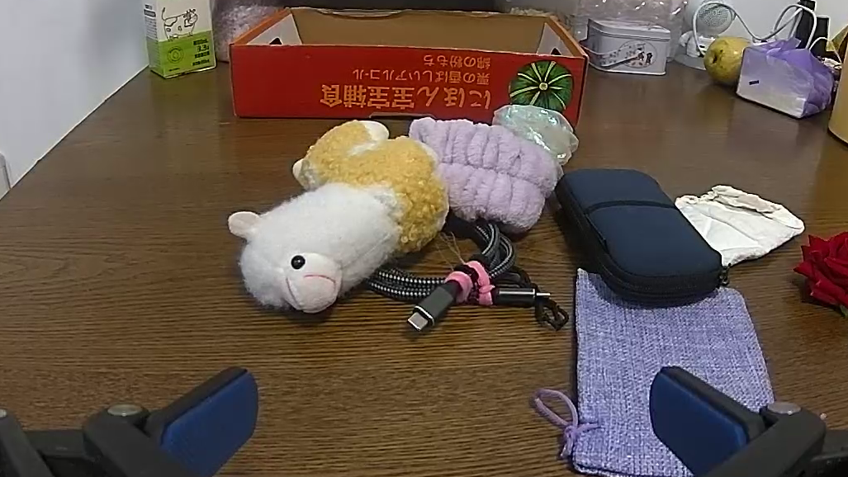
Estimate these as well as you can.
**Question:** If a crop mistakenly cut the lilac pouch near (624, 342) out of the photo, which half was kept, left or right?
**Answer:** left

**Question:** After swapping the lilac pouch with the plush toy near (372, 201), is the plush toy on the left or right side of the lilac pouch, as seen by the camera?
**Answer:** right

